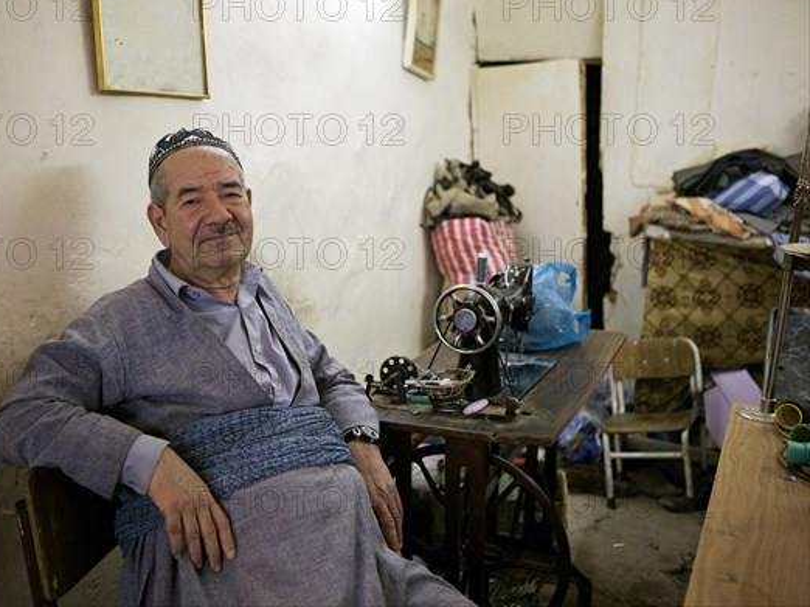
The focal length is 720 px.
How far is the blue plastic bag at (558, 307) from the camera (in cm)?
285.7
